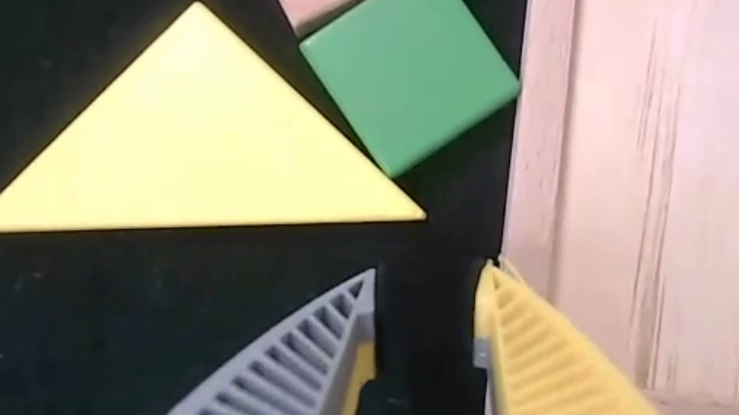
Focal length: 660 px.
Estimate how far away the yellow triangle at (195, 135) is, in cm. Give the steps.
True size ≈ 5.3 cm
Edge pixels: (191, 6), (198, 225)
Size in pixels = √((198 − 191)² + (225 − 6)²) = 219 px
Distance = focal length × true size / size in pixels = 660 × 5.3 / 219 = 16.0 cm
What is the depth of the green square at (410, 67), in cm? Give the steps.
True size ≈ 3.8 cm
Edge pixels: (365, 0), (456, 135)
Size in pixels = √((456 − 365)² + (135 − 0)²) = 163 px
Distance = focal length × true size / size in pixels = 660 × 3.8 / 163 = 15.4 cm
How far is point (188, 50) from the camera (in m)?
0.159
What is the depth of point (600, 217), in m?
0.155
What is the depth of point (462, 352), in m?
0.152
